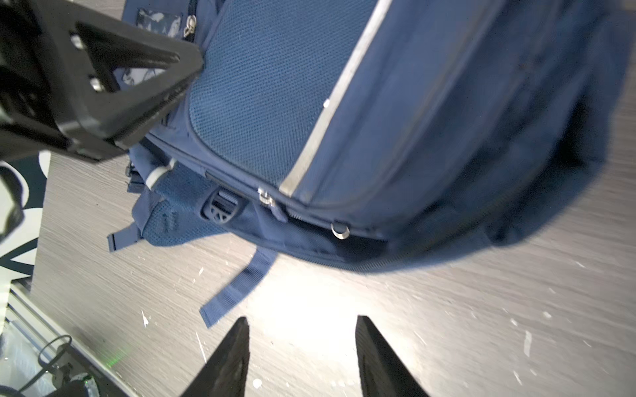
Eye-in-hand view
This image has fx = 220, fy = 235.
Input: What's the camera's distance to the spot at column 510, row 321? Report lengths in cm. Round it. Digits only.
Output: 17
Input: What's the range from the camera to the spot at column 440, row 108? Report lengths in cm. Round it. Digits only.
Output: 12
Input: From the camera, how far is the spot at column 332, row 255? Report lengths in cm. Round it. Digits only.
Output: 17
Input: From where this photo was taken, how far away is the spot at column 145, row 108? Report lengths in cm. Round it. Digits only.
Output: 14
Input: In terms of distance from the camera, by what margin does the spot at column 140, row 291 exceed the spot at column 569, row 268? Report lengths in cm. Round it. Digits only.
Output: 17
